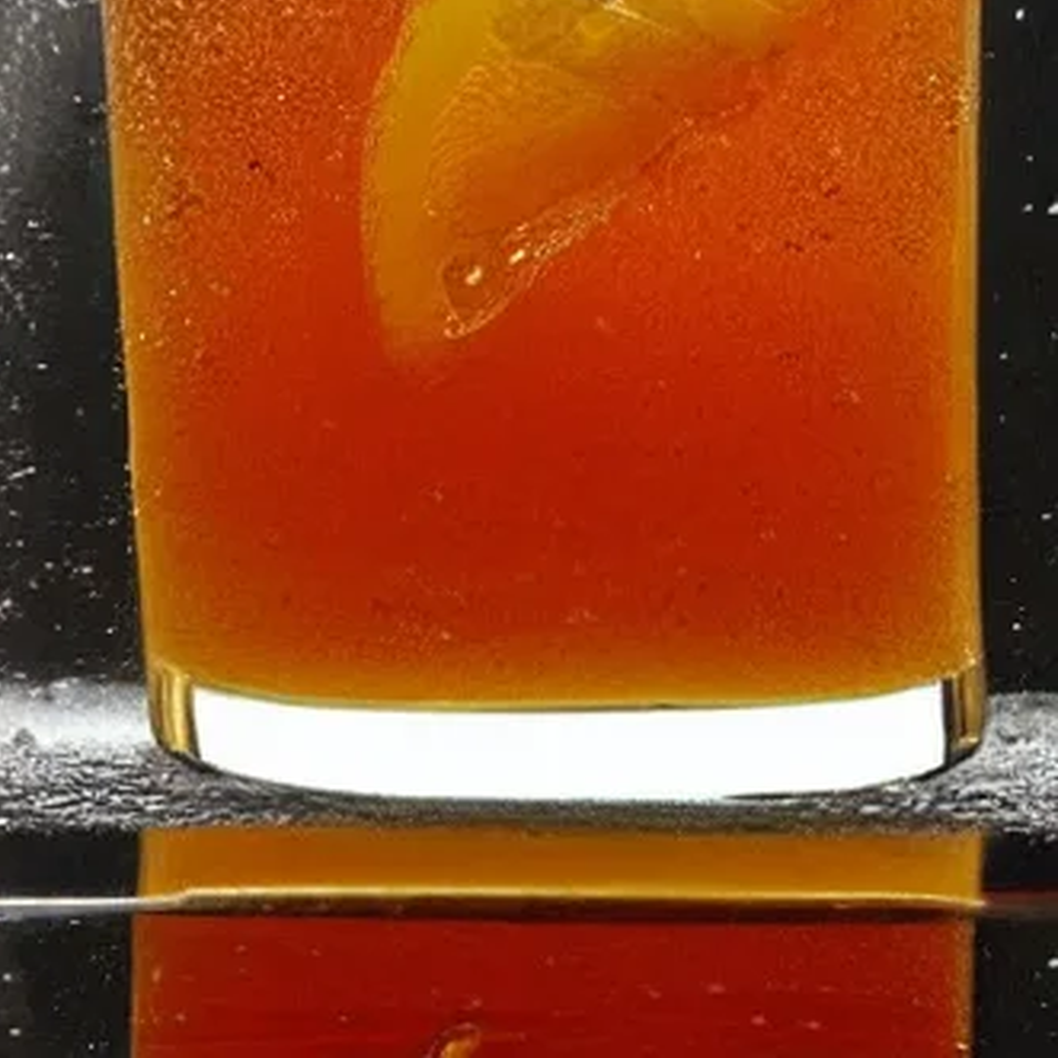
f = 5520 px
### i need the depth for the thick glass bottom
It's about 40.2 centimeters away.

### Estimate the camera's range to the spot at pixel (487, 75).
39.7 centimeters from the camera.

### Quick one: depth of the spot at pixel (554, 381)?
I'd say 39.9 centimeters.

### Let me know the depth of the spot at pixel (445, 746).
The camera is 40.3 centimeters from the spot at pixel (445, 746).

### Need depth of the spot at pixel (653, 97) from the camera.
About 39.8 centimeters from the camera.

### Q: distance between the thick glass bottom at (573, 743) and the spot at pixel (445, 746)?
I'd say 0.9 centimeters.

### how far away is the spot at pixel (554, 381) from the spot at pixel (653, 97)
Best guess: 2.2 centimeters.

